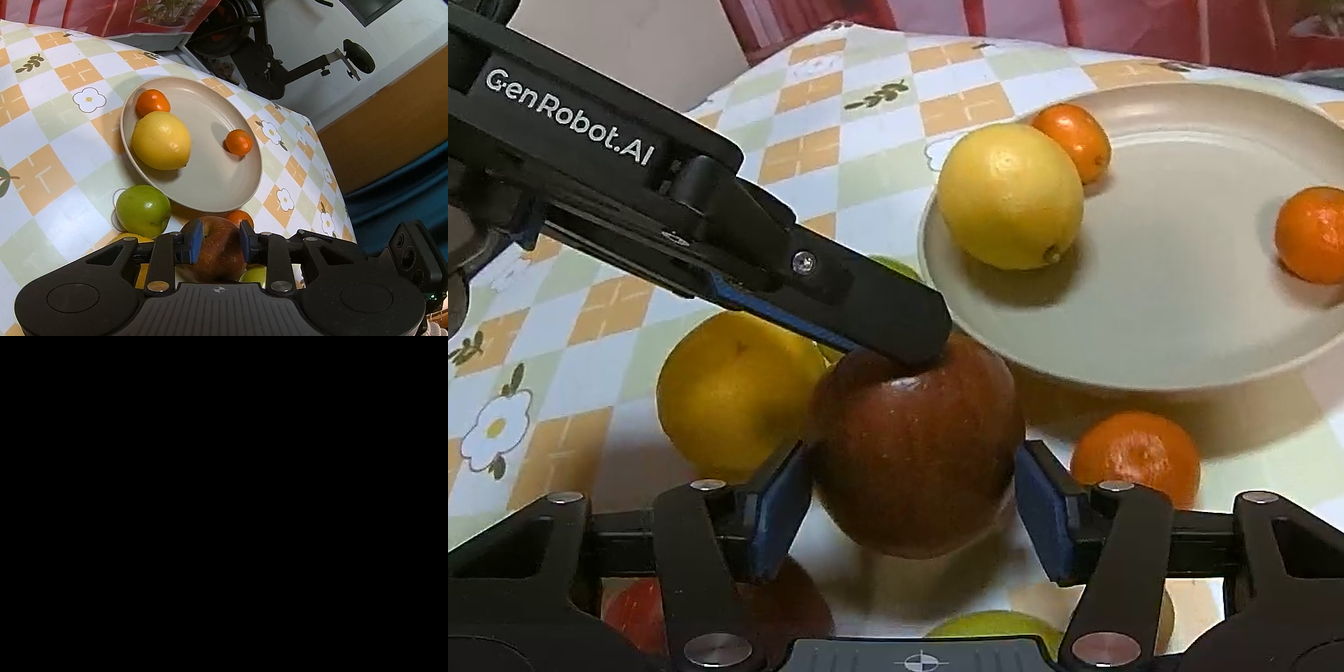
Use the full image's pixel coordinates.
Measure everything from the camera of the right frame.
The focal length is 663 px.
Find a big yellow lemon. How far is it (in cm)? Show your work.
Position in the image: (1010, 197)
Endpoints: (942, 221), (1079, 176)
Size in the image = √((1079 - 942)² + (221 - 176)²) = 144 px
Real size ≈ 5.5 cm
Distance = focal length · real size / size in the image = 663 · 5.5 / 144 = 25.3 cm
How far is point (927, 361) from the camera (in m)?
0.134
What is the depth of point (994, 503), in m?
0.135
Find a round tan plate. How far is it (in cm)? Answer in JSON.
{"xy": [1165, 321], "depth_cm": 22.4}
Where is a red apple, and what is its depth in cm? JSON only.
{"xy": [918, 453], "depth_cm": 12.7}
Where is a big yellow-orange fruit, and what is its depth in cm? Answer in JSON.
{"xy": [737, 401], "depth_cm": 19.8}
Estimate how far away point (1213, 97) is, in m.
0.287
